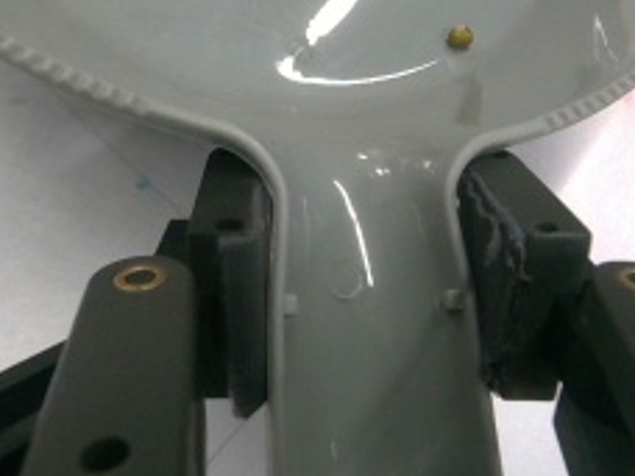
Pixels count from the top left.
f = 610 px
Report the depth difference of pixel (561, 151) with respect to pixel (302, 154). Use a full sentence. -> Measured from the camera, pixel (561, 151) sits behind pixel (302, 154) by 6.4 centimetres.
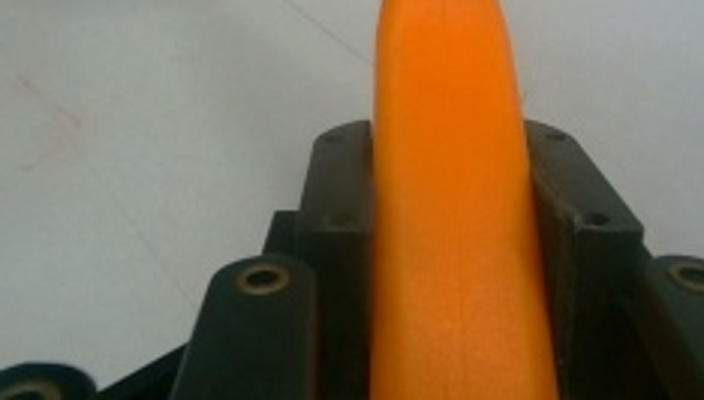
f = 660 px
Report the depth difference of pixel (1, 52) with respect to pixel (509, 166). Use a full sentence. -> Measured from the camera, pixel (1, 52) sits behind pixel (509, 166) by 16.5 centimetres.
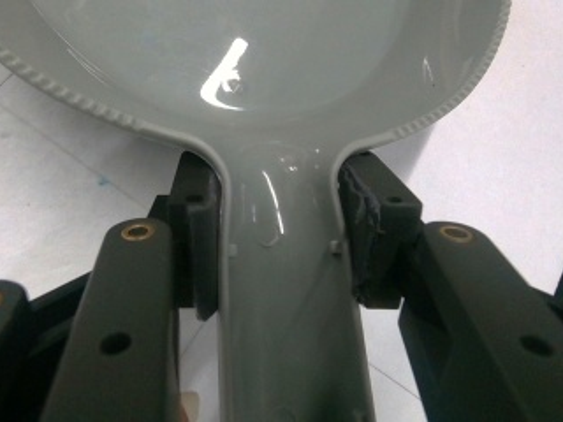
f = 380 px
Report the depth difference of pixel (463, 39) with respect to pixel (20, 57). Use a full sentence. -> Measured from the camera, pixel (463, 39) sits behind pixel (20, 57) by 4.3 centimetres.
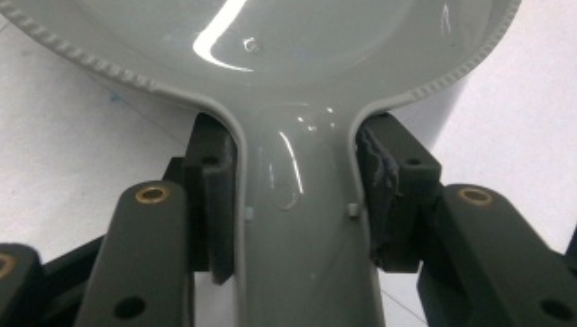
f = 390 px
Report the depth difference of pixel (311, 88) with respect to pixel (322, 283). Use a full sentence. -> Measured from the camera, pixel (311, 88) sits behind pixel (322, 283) by 2.9 centimetres.
